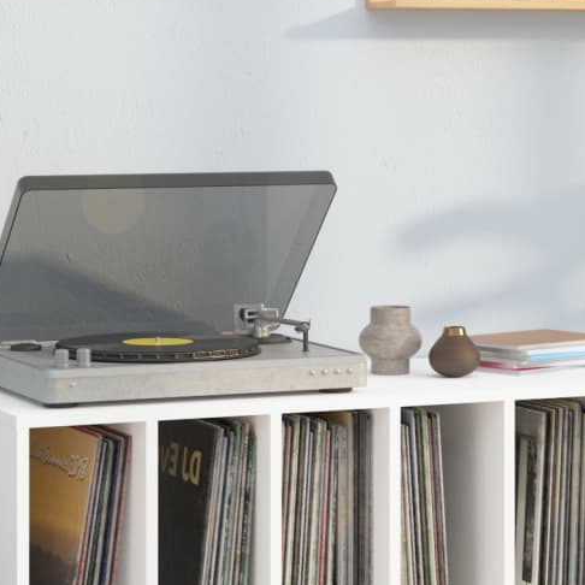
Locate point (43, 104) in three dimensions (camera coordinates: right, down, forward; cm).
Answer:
(-45, -34, 349)

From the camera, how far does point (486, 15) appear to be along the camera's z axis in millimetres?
3781

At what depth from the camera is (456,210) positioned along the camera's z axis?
149 inches

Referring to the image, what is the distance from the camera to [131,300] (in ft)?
11.2

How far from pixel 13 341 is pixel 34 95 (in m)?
0.46

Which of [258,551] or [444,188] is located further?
[444,188]

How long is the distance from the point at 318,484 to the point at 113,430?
0.36 m

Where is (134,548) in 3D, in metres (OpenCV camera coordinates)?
(-0.26, 0.42, 3.11)

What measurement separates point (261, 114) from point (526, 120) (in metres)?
0.56

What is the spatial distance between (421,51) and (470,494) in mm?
906

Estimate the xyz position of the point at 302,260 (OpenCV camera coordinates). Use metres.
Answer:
(0.02, -0.06, 3.52)

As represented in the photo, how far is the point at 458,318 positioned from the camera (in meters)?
3.81

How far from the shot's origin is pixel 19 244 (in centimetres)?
326

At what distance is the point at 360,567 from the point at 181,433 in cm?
39

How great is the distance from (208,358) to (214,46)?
72 cm

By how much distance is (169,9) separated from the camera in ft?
11.7

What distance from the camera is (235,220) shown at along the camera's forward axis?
3.39 metres

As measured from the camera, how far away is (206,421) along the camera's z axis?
3226 mm

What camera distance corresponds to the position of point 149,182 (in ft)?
10.7
